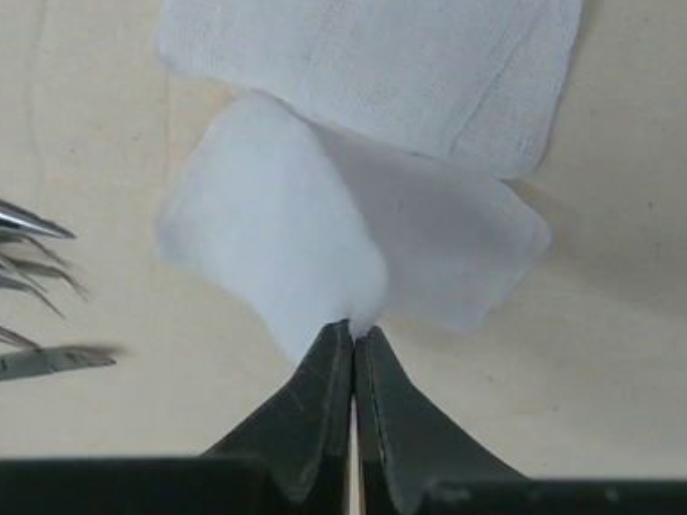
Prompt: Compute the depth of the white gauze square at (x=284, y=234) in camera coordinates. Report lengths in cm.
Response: 16.9

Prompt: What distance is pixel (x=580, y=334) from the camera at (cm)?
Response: 16.6

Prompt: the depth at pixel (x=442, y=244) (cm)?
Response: 16.4

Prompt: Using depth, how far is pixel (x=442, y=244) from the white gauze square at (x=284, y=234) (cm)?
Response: 3.8

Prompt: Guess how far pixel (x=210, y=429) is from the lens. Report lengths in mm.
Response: 246

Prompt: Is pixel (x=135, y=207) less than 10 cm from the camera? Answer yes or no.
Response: no

